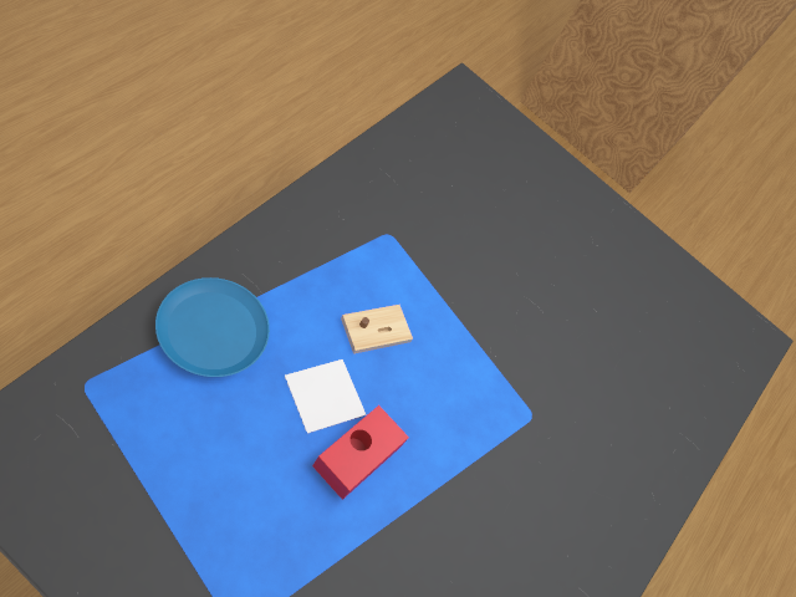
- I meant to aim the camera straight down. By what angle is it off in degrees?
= 35
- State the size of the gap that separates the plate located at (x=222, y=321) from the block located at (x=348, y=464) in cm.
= 15
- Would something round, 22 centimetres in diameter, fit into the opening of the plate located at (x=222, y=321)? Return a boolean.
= false
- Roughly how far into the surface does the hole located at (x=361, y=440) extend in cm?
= 3
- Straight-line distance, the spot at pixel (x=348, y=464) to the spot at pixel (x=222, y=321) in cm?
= 26
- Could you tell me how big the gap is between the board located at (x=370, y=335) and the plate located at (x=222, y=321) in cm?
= 11
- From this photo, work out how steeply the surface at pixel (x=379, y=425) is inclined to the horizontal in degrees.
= 0
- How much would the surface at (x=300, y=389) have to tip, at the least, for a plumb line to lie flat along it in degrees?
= 90
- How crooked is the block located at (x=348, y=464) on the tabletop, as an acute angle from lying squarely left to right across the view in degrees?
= 46
